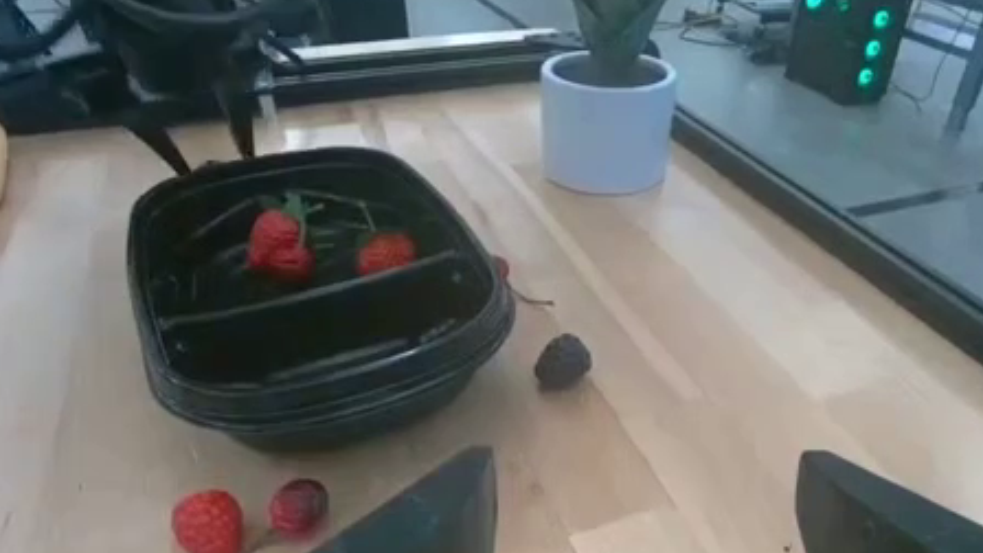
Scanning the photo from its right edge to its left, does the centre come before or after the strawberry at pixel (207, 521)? Before.
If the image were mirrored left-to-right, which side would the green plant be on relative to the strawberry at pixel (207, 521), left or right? Left.
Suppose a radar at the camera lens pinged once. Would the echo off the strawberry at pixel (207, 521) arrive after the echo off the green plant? No.
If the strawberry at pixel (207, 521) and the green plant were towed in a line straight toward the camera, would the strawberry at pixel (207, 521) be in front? Yes.
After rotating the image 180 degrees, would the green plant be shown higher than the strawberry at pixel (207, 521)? No.
